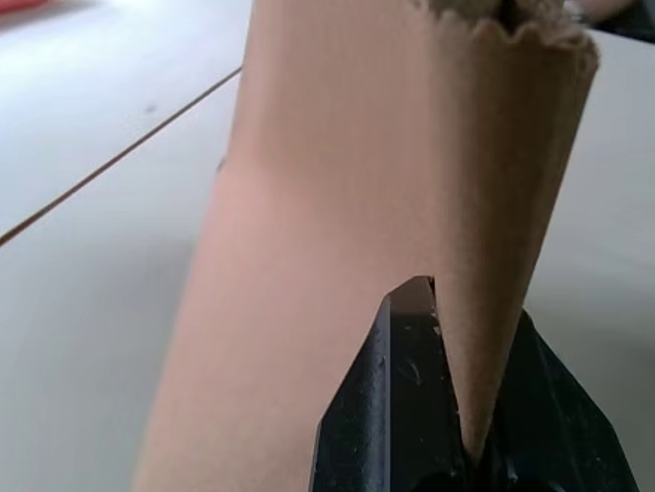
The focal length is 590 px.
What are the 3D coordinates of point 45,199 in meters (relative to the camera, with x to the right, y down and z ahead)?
(-0.133, -0.022, 0.290)

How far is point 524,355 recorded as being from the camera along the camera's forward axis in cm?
6.6

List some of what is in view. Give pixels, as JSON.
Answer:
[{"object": "folded paper", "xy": [353, 199]}]

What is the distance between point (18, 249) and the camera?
261 mm

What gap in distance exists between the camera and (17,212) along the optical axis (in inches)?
11.08

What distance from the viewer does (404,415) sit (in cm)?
6.0

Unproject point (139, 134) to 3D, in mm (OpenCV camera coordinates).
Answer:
(-104, -62, 338)

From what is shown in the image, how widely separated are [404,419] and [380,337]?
0.047ft

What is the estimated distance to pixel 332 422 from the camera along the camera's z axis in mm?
64

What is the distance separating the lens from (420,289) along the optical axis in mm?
80

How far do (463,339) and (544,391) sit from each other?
0.50 inches

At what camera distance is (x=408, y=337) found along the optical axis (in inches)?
2.75

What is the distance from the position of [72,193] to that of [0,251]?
4.8 cm

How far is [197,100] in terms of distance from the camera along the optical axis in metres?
0.381
